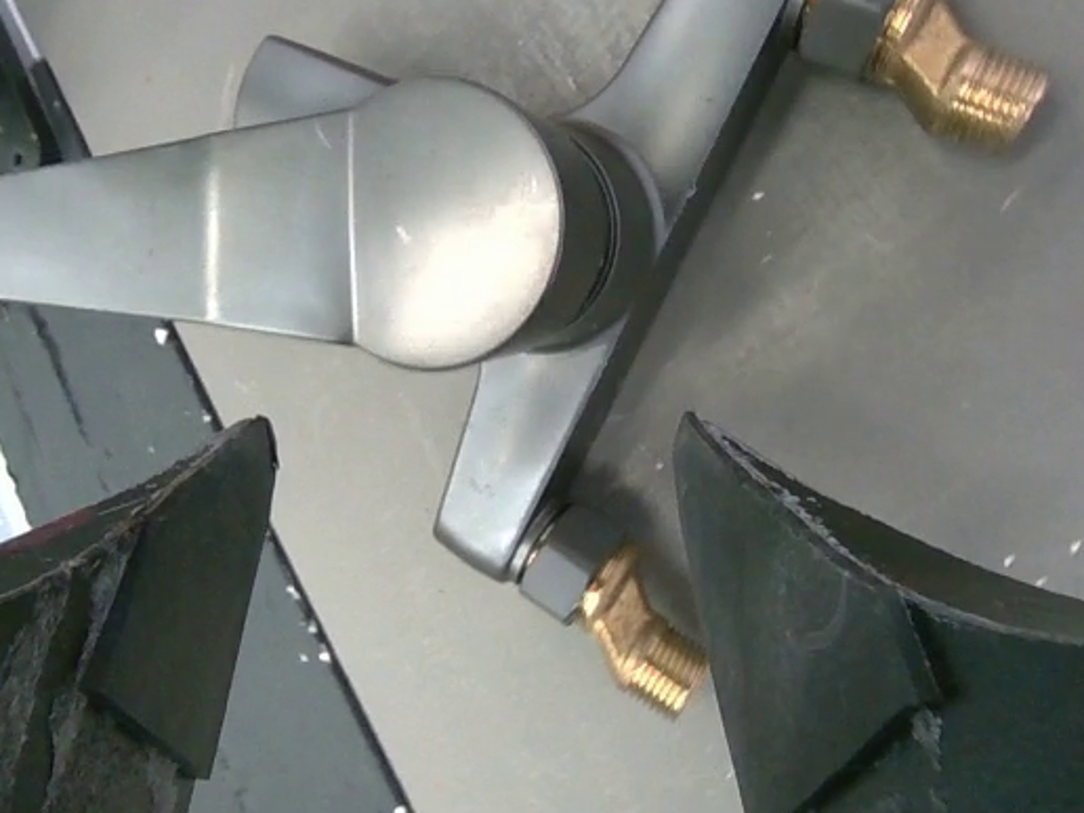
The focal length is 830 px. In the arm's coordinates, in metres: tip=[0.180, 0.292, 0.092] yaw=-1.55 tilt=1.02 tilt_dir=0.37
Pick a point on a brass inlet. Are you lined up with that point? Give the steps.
Brass inlet: at (656, 664)
Going straight down, the gripper lands at: (593, 426)
Gap right in the picture: about 0.014 m
Gap up in the picture: about -0.055 m
Picture right, in the arm's axes = (cos(yaw), sin(yaw)) = (cos(-1.55), sin(-1.55)) = (0.021, -1.000)
Picture up, in the arm's axes = (-sin(yaw), cos(yaw)) = (1.000, 0.021)
Move = gap right * picture right + gap up * picture up = 0.014 * (0.021, -1.000) + (-0.055) * (1.000, 0.021) = (-0.055, -0.015) m
Target = tip + move = (0.180, 0.292) + (-0.055, -0.015) = (0.125, 0.277) m
Distance to move = sqrt((-0.055)^2 + (-0.015)^2) = 0.057 m
Lined up (within 0.02 m)? 0.057 >= 0.02, so no
